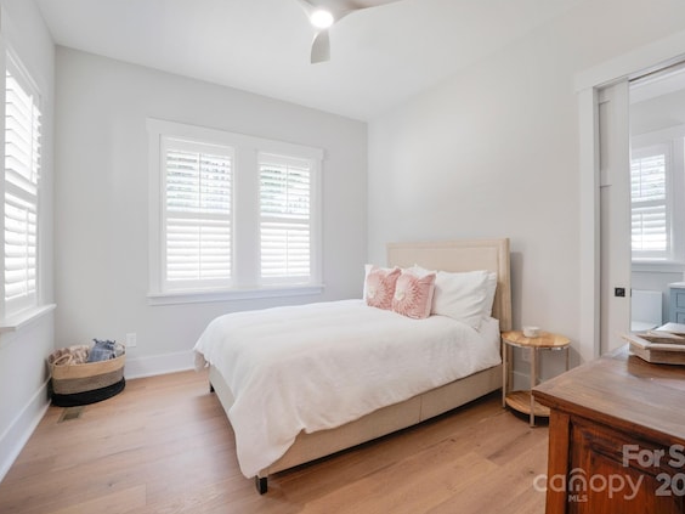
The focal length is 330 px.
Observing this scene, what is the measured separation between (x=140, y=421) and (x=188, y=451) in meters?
0.62

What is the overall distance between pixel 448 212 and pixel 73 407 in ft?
11.6

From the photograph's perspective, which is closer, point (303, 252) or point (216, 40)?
point (216, 40)

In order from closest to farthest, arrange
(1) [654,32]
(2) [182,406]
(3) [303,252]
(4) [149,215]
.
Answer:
(1) [654,32] < (2) [182,406] < (4) [149,215] < (3) [303,252]

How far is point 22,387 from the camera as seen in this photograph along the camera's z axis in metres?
2.22

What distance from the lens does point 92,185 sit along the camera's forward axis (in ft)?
10.0

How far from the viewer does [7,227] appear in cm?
206

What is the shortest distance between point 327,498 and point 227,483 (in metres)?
0.53

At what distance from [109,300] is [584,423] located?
11.7 feet

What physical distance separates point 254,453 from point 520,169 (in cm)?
272

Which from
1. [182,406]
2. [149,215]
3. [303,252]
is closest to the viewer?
[182,406]

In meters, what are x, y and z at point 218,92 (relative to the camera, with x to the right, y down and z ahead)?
(-1.28, -1.71, 3.56)

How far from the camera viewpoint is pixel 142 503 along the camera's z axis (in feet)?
5.29

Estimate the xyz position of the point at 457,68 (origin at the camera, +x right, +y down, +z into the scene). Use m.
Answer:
(1.11, -1.81, 3.15)

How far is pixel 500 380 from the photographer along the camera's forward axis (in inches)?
103

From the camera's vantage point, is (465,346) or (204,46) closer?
(465,346)

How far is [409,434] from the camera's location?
2151mm

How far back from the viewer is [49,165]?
279cm

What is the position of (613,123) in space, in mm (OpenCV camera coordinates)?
(1831, -899, 2149)

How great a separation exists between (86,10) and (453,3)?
2.63 meters

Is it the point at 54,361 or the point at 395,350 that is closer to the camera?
the point at 395,350

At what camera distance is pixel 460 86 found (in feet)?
10.4

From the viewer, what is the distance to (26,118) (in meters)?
2.30
